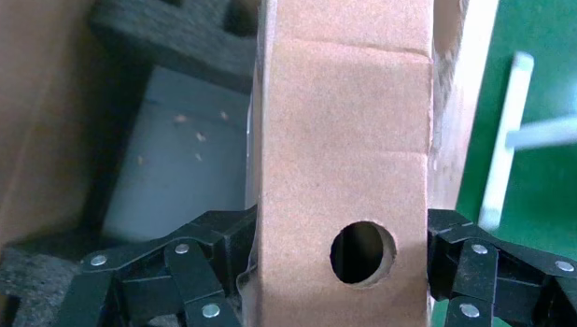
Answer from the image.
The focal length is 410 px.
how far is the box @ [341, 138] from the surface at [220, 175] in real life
38.2 cm

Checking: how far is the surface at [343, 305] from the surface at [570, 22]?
57.4 cm

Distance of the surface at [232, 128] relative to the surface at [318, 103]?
37.7 cm

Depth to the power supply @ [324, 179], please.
No power supply in this image

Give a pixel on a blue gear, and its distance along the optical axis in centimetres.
No blue gear visible

